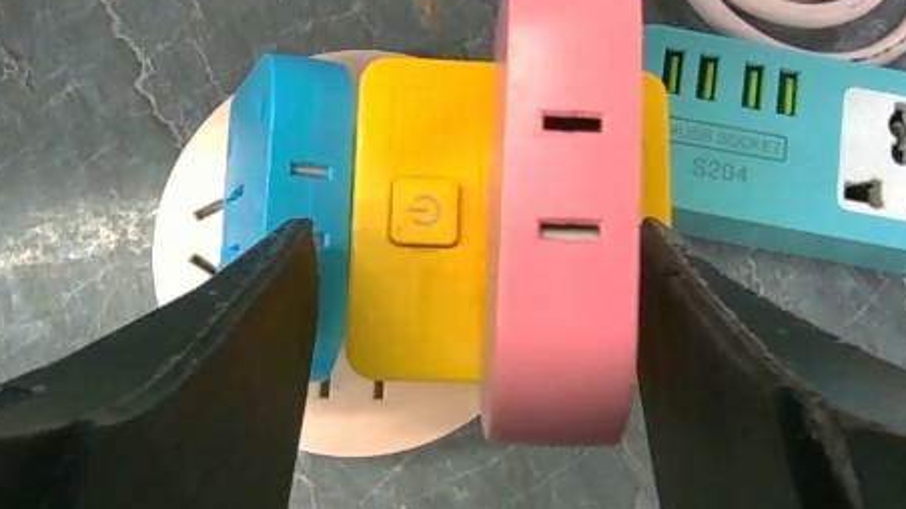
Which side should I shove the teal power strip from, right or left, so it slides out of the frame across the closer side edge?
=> left
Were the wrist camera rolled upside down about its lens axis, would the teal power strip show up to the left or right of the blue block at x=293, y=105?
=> left
